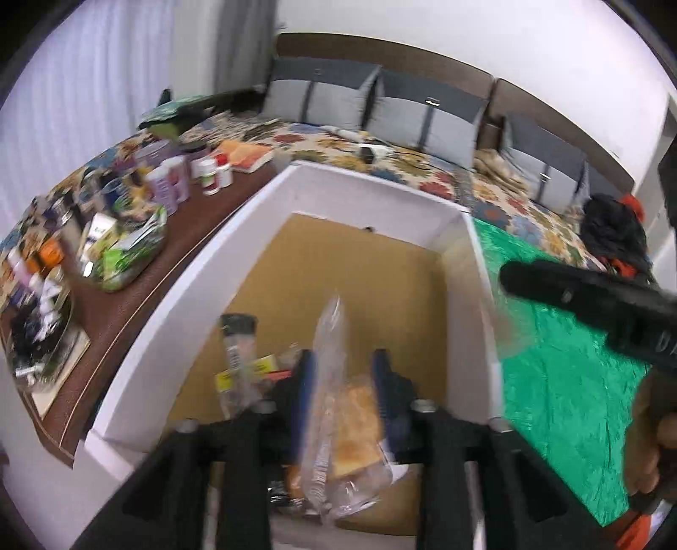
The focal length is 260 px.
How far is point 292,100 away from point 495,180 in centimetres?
110.7

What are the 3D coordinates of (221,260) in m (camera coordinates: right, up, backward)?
(-0.137, 0.035, -0.277)

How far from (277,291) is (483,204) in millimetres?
880

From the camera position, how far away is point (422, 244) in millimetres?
458

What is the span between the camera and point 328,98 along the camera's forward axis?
104.8cm

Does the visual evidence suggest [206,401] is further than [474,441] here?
Yes

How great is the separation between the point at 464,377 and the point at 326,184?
0.370m

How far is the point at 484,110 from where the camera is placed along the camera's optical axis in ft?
3.309

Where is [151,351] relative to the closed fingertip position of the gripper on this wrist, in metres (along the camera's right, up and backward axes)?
(-0.163, -0.017, -0.046)

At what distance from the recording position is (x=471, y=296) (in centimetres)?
30.5

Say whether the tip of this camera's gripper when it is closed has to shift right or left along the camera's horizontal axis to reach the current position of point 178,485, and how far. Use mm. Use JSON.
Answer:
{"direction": "left", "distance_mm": 40}

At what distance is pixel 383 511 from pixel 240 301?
0.990ft

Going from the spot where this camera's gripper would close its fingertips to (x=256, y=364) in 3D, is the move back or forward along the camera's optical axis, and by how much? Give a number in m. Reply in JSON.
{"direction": "forward", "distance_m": 0.138}

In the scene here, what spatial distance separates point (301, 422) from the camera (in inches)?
3.04

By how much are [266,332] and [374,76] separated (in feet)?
4.546

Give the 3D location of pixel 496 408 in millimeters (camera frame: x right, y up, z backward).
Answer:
(141, -107, -190)

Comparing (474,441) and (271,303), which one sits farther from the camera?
(271,303)

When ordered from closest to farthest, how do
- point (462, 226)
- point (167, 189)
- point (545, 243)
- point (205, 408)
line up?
1. point (205, 408)
2. point (462, 226)
3. point (167, 189)
4. point (545, 243)

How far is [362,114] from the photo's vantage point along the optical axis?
1.108 metres

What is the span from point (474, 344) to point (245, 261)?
1.011 feet

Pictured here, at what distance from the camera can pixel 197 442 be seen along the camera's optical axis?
0.061 metres

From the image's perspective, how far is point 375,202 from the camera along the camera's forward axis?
432 mm

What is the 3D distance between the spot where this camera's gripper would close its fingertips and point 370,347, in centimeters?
18.8

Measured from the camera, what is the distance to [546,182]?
0.988 metres

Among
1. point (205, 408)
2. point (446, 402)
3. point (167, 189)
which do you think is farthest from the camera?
point (167, 189)

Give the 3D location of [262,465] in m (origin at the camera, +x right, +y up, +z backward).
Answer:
(-0.021, -0.046, -0.055)

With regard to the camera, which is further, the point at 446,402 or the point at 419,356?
the point at 419,356
